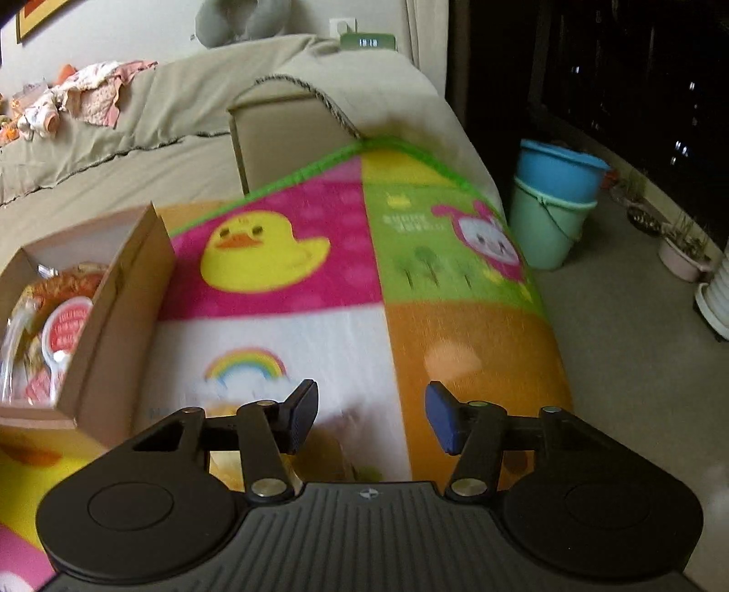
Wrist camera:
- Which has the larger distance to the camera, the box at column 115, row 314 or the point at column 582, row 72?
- the point at column 582, row 72
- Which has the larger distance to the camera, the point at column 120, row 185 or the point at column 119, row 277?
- the point at column 120, row 185
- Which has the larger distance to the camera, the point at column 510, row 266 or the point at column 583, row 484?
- the point at column 510, row 266
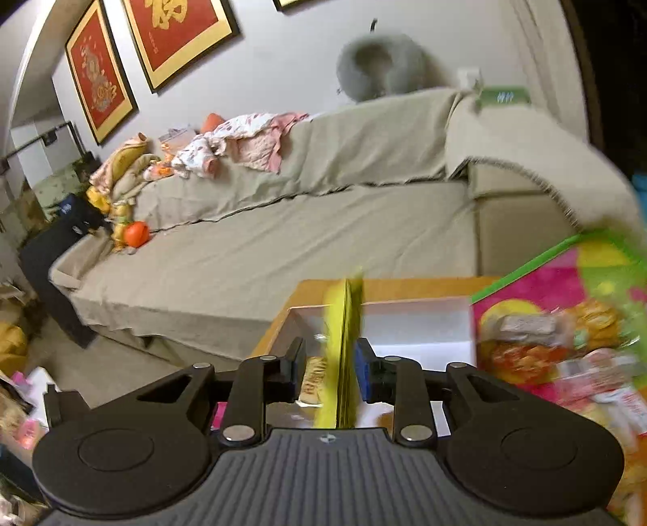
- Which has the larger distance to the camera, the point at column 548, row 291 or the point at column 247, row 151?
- the point at column 247, row 151
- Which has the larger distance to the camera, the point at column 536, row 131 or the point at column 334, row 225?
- the point at column 334, row 225
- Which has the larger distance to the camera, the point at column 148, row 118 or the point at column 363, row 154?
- the point at column 148, row 118
